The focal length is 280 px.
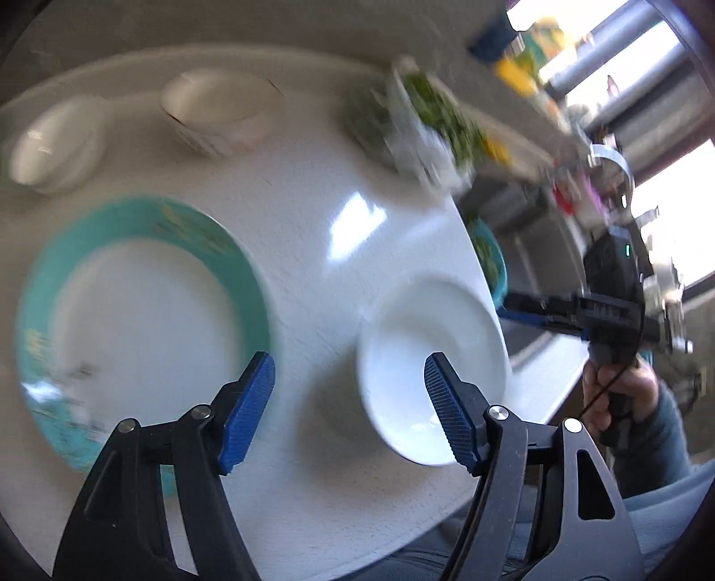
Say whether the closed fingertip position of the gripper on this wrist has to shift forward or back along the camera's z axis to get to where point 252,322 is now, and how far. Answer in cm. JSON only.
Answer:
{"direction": "forward", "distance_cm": 7.1}

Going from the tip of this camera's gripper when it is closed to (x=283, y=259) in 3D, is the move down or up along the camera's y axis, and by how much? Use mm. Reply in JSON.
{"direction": "up", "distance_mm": 63}

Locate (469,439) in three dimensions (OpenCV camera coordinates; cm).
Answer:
(3.6, 4.5, 6.8)

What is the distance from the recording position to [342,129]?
14.50 inches

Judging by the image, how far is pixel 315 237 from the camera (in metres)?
0.289

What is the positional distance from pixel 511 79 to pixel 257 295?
673 mm

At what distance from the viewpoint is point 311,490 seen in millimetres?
202

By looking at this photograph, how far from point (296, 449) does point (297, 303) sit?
0.136m

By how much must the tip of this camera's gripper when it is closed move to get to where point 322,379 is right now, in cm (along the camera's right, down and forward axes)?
(-2.5, 4.8, 11.4)

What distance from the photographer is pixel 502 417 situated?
0.069 meters

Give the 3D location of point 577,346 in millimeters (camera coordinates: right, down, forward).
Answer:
(613, 156, 546)

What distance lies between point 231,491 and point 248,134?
345 millimetres

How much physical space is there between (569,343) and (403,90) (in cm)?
66.7

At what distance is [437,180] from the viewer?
1.166 feet

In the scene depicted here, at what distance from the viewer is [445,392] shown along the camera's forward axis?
3.60 inches

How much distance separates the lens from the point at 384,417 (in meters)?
0.219

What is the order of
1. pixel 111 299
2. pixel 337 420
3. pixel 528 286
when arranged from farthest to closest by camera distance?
1. pixel 528 286
2. pixel 337 420
3. pixel 111 299

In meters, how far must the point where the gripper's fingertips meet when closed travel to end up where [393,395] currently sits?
0.123

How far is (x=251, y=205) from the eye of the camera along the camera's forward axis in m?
0.269

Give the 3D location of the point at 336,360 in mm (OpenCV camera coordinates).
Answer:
(-12, 68, 256)

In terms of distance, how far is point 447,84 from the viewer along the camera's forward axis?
0.423m

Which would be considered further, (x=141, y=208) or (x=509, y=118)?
(x=509, y=118)

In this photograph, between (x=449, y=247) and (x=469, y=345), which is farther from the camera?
(x=449, y=247)

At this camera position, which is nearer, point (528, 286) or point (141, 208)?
point (141, 208)

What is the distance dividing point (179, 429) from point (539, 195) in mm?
979

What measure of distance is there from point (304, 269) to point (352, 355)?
9.7cm

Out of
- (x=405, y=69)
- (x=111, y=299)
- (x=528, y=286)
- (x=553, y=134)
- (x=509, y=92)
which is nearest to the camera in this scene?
(x=111, y=299)
